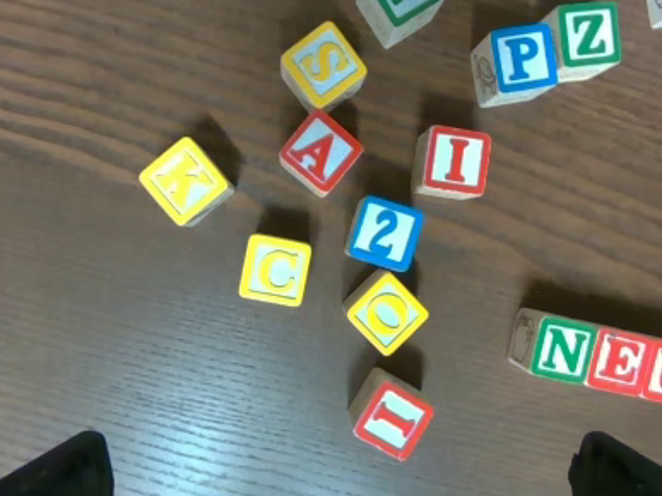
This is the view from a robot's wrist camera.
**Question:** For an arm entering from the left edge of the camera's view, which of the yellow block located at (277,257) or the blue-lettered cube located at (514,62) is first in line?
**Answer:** the yellow block

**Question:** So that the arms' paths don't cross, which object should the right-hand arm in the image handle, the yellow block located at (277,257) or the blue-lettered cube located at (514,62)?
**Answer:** the blue-lettered cube

